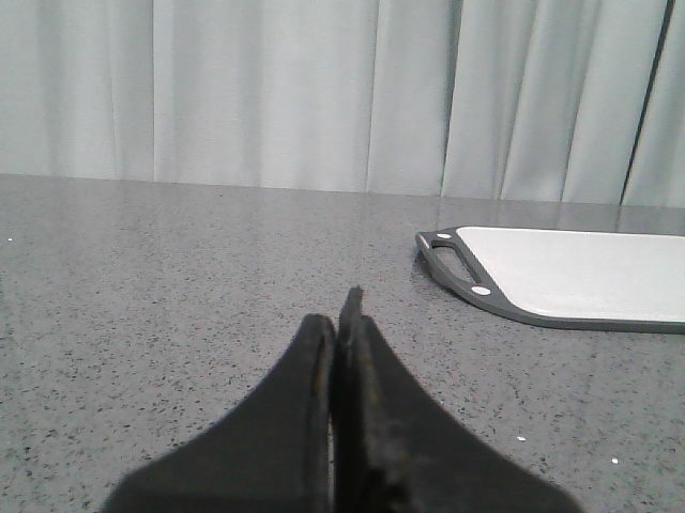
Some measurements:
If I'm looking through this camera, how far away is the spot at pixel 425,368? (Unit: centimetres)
32.8 cm
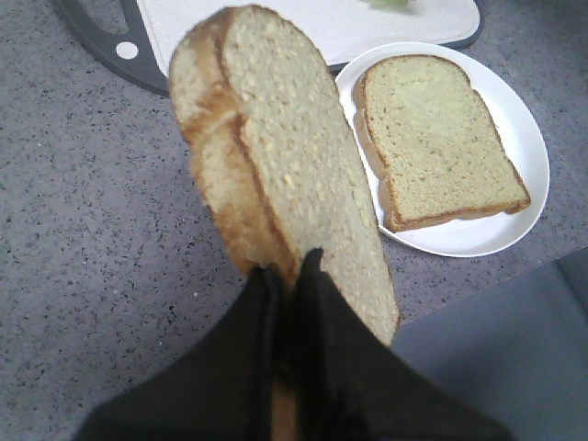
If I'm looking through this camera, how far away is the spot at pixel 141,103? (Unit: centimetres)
32.6 cm
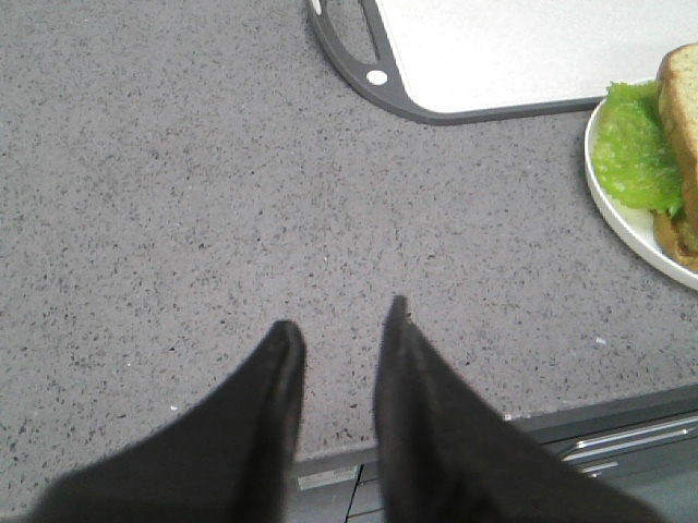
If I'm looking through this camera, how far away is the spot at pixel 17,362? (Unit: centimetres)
27.6 cm
